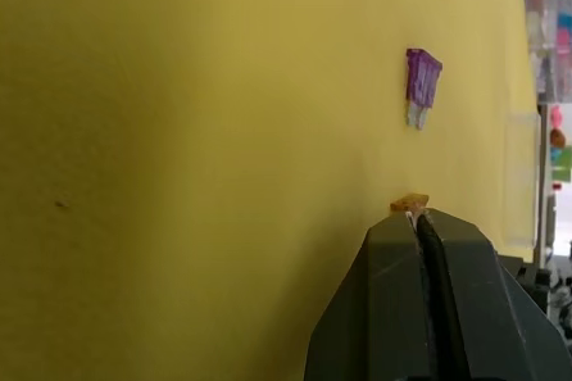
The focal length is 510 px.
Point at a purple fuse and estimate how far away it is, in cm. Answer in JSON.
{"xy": [421, 84], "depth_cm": 14.1}
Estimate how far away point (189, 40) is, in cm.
6.4
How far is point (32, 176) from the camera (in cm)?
4.7
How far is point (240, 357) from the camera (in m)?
0.07
